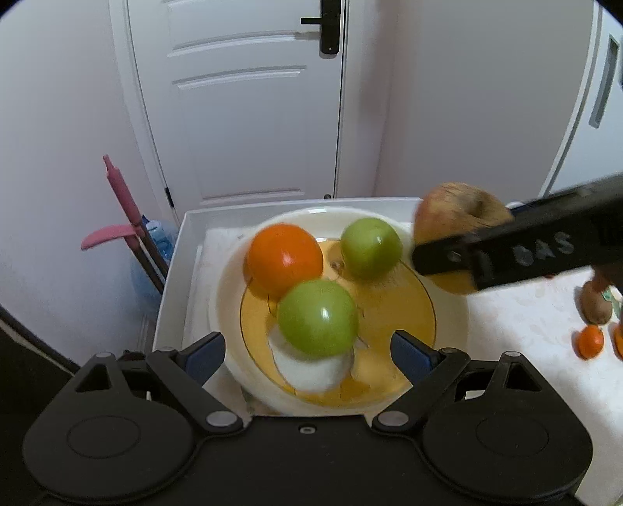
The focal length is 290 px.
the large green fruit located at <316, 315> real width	5.2 cm
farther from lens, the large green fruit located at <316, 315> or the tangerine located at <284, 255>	the tangerine
